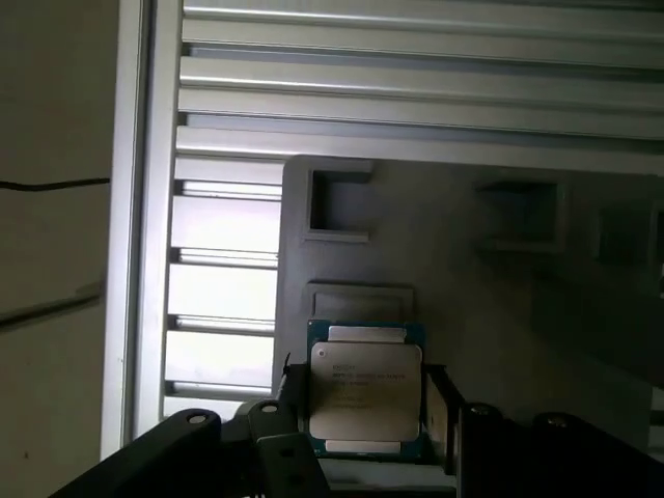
### How far apart are the cpu located at (365,398) and point (65,455) in real space, point to point (cm)? Roughly is fine.
129 cm

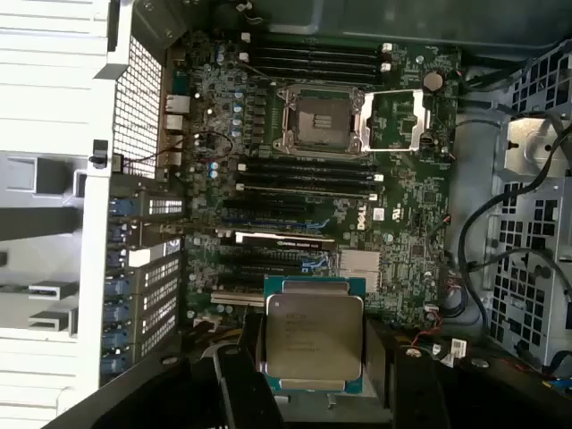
### How far apart are the cpu located at (312,334) and the green motherboard located at (401,223) in real space, point to point (cm)? Roughly is fine.
26 cm

